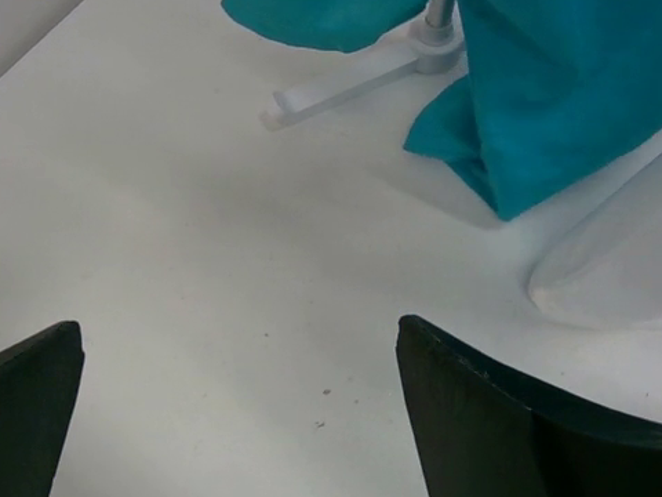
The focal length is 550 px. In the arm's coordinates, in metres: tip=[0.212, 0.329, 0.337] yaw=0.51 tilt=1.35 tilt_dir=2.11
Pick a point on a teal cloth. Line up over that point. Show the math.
Teal cloth: pixel (611, 55)
Going straight down, the gripper lands at: (311, 466)
Offset right in the picture ≈ 0.217 m
Offset up in the picture ≈ 0.224 m
Picture right, in the arm's axes = (cos(yaw), sin(yaw)) = (cos(0.51), sin(0.51)) = (0.873, 0.488)
Picture up, in the arm's axes = (-sin(yaw), cos(yaw)) = (-0.488, 0.873)
Move = offset right * picture right + offset up * picture up = 0.217 * (0.873, 0.488) + 0.224 * (-0.488, 0.873) = (0.080, 0.301) m
New position = tip + move = (0.212, 0.329) + (0.080, 0.301) = (0.292, 0.630) m
Distance to move = sqrt(0.080^2 + 0.301^2) = 0.311 m
Already lined up (within 0.02 m)? 0.311 >= 0.02, so no
